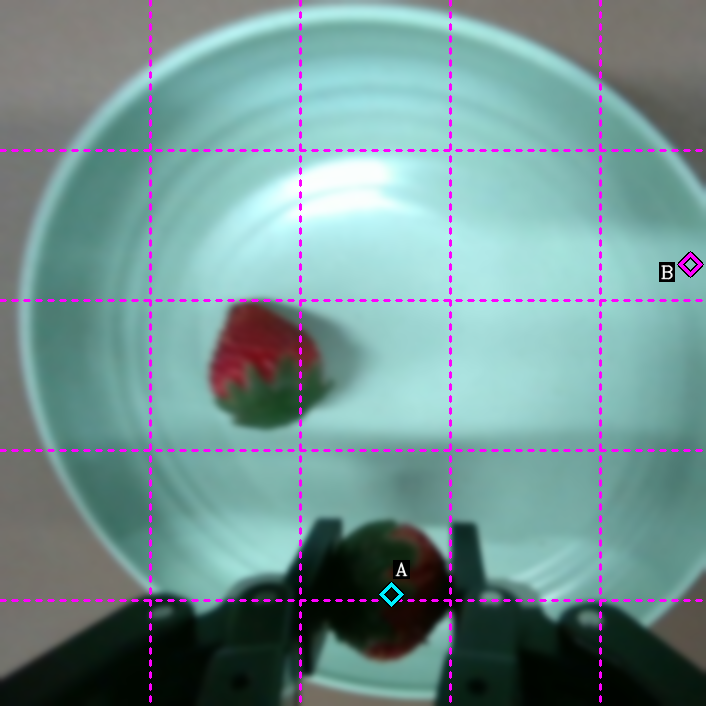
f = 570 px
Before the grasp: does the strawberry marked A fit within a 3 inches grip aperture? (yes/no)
Yes
